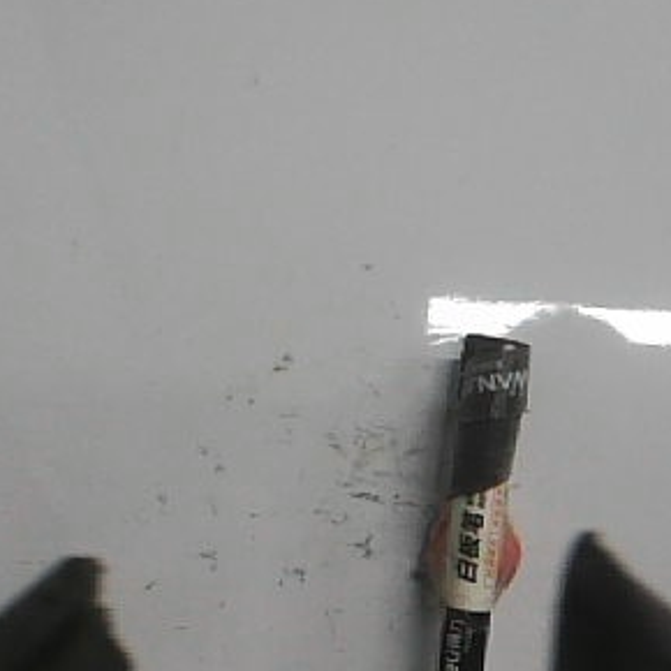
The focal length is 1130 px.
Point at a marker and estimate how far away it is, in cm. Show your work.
Pixel: (477, 558)
Endpoints: (437, 565), (515, 569)
Size in pixels = sqrt((515 - 437)^2 + (569 - 565)^2) = 78 px
Physical size: about 2.5 cm
Depth = focal length * physical size / size in pixels = 1130 * 2.5 / 78 = 36.2 cm
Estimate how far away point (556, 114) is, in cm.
36.6
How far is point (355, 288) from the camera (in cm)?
36.7
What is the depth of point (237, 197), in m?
0.365
